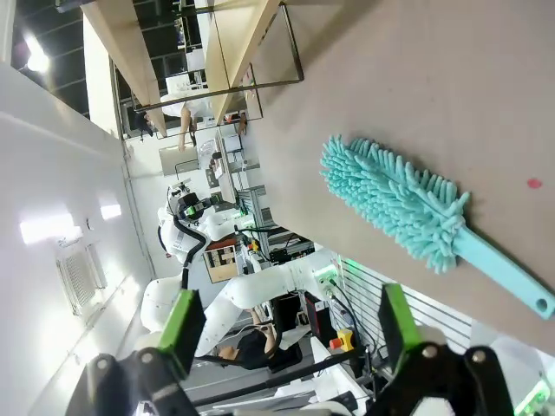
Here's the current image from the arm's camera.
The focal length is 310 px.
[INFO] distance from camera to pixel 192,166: 21.1 ft
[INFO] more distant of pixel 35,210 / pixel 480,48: pixel 35,210
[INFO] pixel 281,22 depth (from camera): 2.1 ft
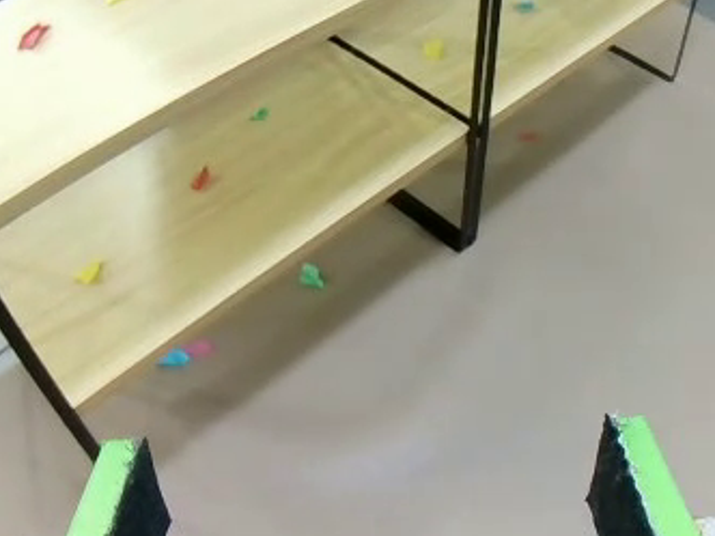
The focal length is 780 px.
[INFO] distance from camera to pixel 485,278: 2.5 ft
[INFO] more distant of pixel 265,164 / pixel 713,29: pixel 713,29
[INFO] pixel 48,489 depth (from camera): 2.1 ft
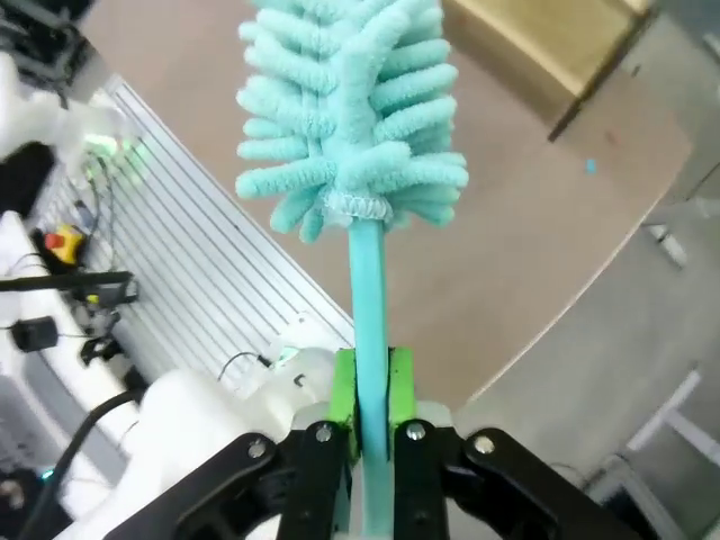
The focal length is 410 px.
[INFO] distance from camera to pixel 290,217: 0.4 ft
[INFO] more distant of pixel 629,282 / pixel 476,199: pixel 629,282
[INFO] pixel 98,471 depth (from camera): 2.6 ft
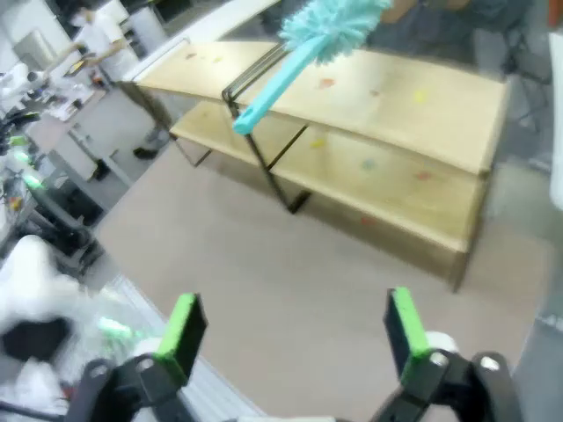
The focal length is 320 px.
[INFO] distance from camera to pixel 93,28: 5.4 ft
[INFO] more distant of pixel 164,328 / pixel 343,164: pixel 164,328
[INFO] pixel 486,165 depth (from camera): 1.0 ft
